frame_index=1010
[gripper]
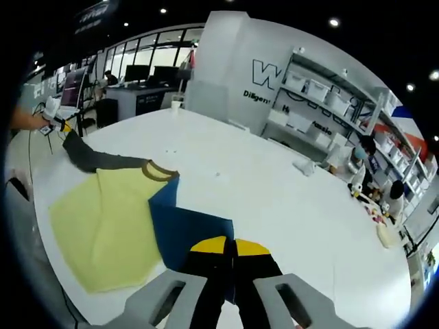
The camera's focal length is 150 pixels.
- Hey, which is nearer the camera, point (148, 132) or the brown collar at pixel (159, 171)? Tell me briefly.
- The closer one is the brown collar at pixel (159, 171).
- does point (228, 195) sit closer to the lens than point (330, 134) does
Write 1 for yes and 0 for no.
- 1
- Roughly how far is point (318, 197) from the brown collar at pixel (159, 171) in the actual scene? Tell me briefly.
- It comes to 66.3 centimeters.
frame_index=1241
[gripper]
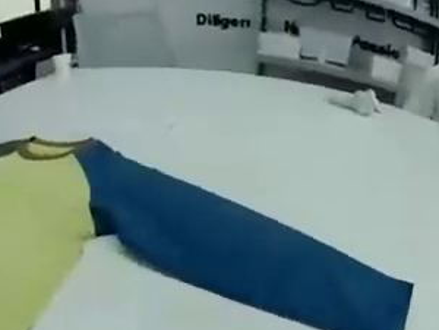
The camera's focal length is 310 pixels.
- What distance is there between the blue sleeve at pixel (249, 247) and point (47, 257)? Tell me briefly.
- Just about 18.2 centimeters.
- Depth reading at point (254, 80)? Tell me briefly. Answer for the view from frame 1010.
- I'd estimate 216.1 centimeters.
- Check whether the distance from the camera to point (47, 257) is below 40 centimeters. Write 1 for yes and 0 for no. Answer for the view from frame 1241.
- 1
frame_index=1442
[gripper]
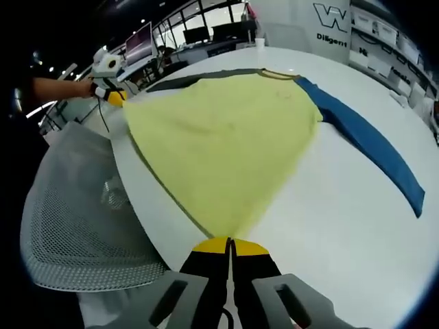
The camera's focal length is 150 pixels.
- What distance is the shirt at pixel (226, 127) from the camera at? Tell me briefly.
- Somewhere near 22.6 centimeters.
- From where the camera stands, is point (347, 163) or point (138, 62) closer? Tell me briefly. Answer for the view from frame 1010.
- It's point (347, 163).
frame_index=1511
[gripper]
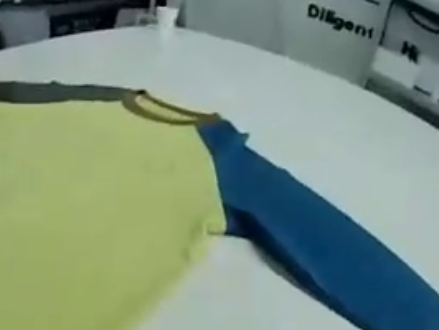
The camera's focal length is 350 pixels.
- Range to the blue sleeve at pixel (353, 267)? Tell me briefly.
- Approximately 27.2 centimeters.
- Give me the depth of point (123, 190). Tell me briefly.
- 28.7 centimeters.
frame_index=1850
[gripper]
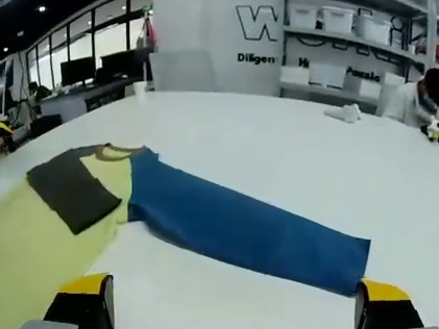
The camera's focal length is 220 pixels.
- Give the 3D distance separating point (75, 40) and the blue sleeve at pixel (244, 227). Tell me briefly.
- They're about 555.9 centimeters apart.
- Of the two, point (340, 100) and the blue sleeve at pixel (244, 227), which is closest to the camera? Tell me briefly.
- The blue sleeve at pixel (244, 227) is closer.
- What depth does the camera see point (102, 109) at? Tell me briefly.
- The camera is 90.3 centimeters from point (102, 109).
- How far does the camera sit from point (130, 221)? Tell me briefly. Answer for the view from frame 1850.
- Approximately 26.9 centimeters.
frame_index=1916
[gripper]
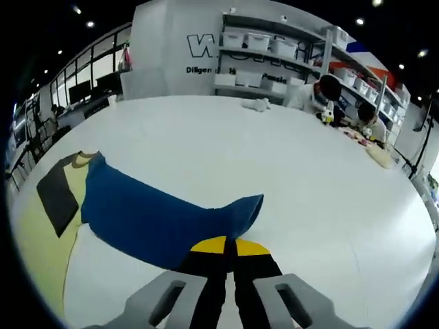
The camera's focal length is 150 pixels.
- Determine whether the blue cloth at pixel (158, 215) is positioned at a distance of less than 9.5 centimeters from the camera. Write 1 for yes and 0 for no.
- 0
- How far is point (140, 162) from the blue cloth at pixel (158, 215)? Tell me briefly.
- I'd say 15.2 centimeters.
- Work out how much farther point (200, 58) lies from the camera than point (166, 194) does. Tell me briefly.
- 162.3 centimeters farther.
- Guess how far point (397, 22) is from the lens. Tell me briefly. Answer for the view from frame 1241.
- It's about 213.6 centimeters away.
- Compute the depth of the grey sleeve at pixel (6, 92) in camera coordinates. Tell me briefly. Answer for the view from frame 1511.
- It's about 45.0 centimeters away.
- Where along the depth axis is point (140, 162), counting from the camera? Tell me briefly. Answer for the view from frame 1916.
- Somewhere near 27.8 centimeters.
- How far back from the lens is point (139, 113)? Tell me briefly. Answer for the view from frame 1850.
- About 77.1 centimeters from the camera.
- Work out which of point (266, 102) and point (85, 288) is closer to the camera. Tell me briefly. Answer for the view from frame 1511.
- The closer one is point (85, 288).
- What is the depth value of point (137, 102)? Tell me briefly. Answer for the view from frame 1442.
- Roughly 43.3 centimeters.
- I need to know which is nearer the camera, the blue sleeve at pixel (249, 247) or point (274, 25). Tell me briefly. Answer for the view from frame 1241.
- The blue sleeve at pixel (249, 247), I think.
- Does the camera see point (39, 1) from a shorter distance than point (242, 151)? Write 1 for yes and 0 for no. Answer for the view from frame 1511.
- 0
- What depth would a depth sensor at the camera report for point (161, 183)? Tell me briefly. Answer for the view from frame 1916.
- Around 24.1 centimeters.
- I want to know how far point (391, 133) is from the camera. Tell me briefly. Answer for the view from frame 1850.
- Estimated at 61.8 centimeters.
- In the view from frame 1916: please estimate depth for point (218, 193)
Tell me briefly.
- Point (218, 193) sits about 23.7 centimeters away.
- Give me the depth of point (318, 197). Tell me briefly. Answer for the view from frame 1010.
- 57.0 centimeters or so.
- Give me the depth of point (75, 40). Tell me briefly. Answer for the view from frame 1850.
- 361.6 centimeters.
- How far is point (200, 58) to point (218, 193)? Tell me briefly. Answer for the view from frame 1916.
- My estimate is 255.0 centimeters.
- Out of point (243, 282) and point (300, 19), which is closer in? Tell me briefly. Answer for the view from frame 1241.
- Pretty sure it's point (243, 282).
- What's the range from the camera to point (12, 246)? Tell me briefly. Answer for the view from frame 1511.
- Roughly 20.7 centimeters.
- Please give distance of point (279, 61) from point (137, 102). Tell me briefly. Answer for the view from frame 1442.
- Looks like 59.1 centimeters.
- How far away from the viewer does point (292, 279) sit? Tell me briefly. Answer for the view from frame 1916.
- 4.9 centimeters or so.
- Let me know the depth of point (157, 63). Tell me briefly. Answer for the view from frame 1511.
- Estimated at 68.9 centimeters.
